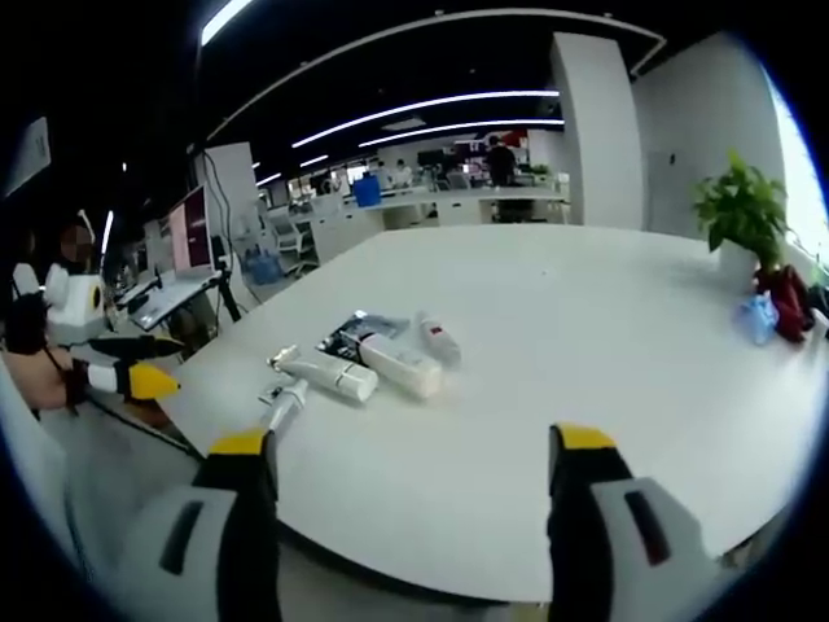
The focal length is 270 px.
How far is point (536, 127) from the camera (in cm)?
442.5
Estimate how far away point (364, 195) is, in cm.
287.4
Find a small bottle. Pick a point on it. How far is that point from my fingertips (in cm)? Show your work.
Where the fingertips would meet: pixel (434, 420), depth: about 12.8 cm
Small bottle: pixel (395, 362), depth: about 31.7 cm
Forward = object depth - fingertip depth = 31.7 - 12.8 = 18.9 cm
Right of the fingertips: about -3.1 cm
Down from the fingertips: about 0.7 cm
Total distance = sqrt(forward^2 + right^2 + down^2) = sqrt(18.9^2 + (-3.1)^2 + 0.7^2) = 19.2 cm
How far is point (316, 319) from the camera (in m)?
0.54
